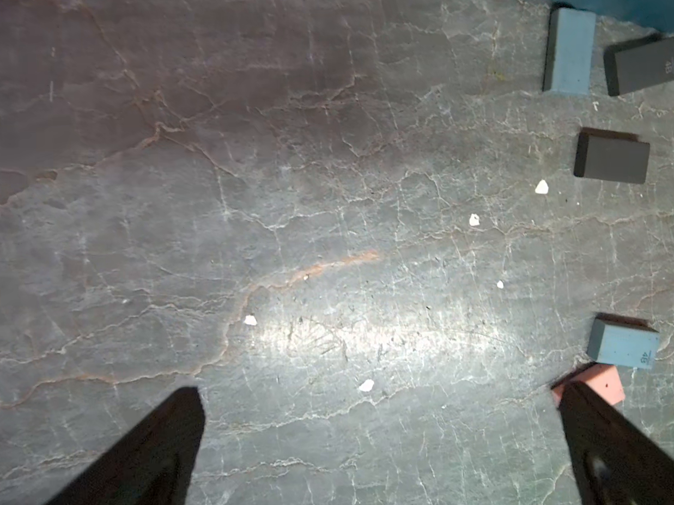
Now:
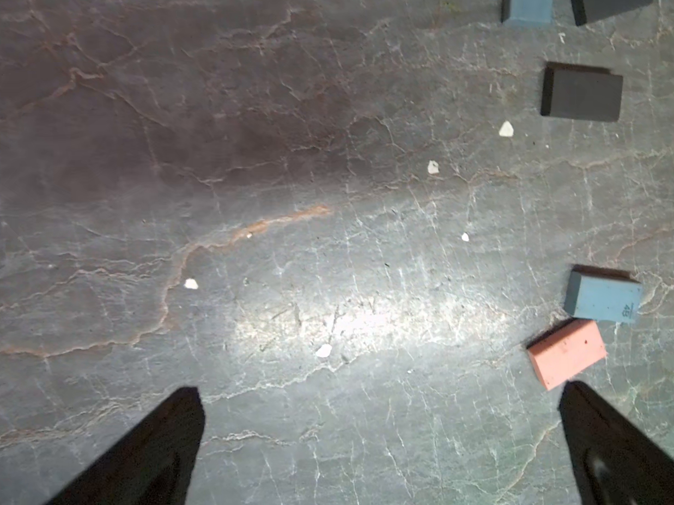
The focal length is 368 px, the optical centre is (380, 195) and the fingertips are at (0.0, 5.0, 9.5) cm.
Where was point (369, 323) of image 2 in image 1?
[409, 361]
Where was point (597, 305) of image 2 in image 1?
[619, 351]
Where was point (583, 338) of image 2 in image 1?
[604, 381]
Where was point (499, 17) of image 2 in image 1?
[540, 86]
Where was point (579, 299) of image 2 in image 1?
[602, 346]
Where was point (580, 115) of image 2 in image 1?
[609, 177]
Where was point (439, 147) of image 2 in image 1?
[481, 202]
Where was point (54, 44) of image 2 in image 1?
[143, 100]
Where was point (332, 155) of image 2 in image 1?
[384, 206]
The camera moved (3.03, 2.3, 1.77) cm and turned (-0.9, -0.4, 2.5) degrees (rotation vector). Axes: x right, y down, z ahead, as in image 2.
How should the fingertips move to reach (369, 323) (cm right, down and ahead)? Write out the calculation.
In image 1: (409, 361)
Lens distortion: small
With the camera's turn undone = (409, 361) rotated by (0.9, 0.4, -2.5) degrees = (418, 353)
Shift in x = 418 − 369 = 49 px
Pixels from centre = 418 − 380 = 38 px
Depth = (focal length × move right − pixels from centre × move ahead) / shift = (368 × 3.03 − 38 × 1.77) / 49 = (1115.04 − 67.26) / 49 = 1047.78 / 49 = 21.4 cm
Right of the camera ≈ -0.7 cm
Down from the camera ≈ 7.0 cm
From the fingertips = (right, down, depth) − fingertips = (-0.7, 7.0, 21.4) − (0.0, 5.0, 9.5) = (-0.7, 2.0, 11.9) cm
Between the fingers? no
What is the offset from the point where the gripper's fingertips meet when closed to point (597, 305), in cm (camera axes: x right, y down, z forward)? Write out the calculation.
In image 1: (619, 351)
Lens distortion: small
With the camera's turn undone = (619, 351) rotated by (0.9, 0.4, -2.5) degrees = (628, 334)
Shift in x = 628 − 597 = 31 px
Pixels from centre = 628 − 380 = 248 px
Depth = (focal length × move right − pixels from centre × move ahead) / shift = (368 × 3.03 − 248 × 1.77) / 31 = (1115.04 − 438.96) / 31 = 676.08 / 31 = 21.8 cm
Right of the camera ≈ 12.9 cm
Down from the camera ≈ 6.1 cm
From the fingertips = (right, down, depth) − fingertips = (12.9, 6.1, 21.8) − (0.0, 5.0, 9.5) = (12.9, 1.1, 12.3) cm
Between the fingers? no
